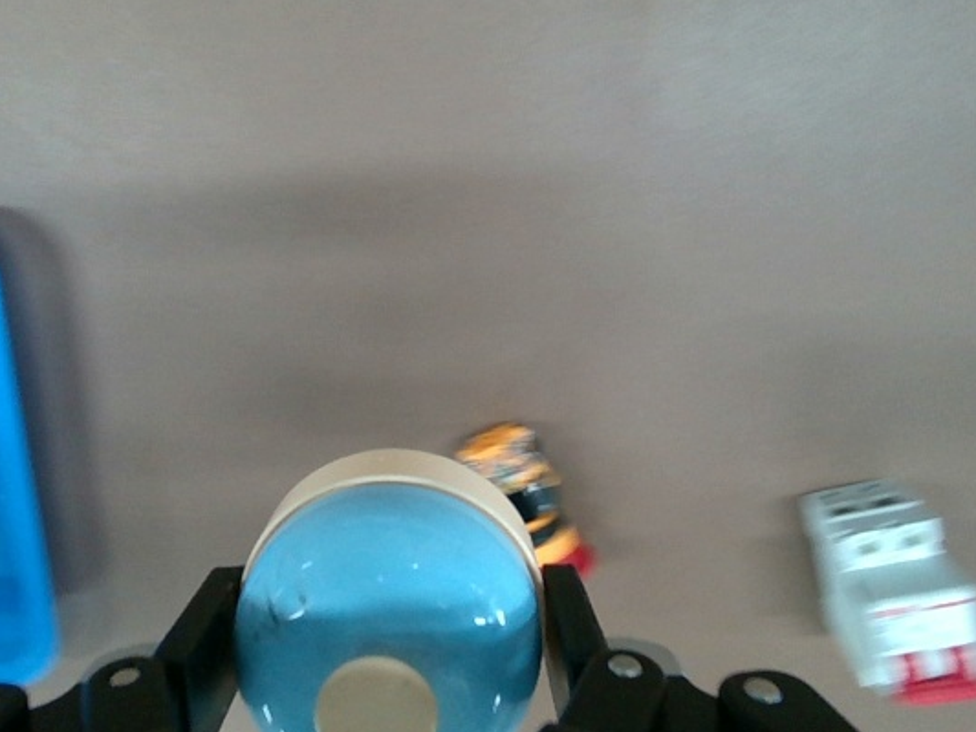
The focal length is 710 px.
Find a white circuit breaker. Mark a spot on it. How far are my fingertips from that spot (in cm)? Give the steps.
Where the fingertips would meet: at (393, 593), depth ≈ 16.4 cm
White circuit breaker: at (901, 608), depth ≈ 27.5 cm
Ahead = object depth - fingertip depth = 27.5 - 16.4 = 11.1 cm
Right of the fingertips ≈ 19.2 cm
Down from the fingertips ≈ 4.7 cm
Distance = √(ahead² + right² + down²) = √(11.1² + 19.2² + 4.7²) = 22.7 cm
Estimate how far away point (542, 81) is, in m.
0.299
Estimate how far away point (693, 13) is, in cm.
28.5
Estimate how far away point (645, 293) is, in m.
0.317
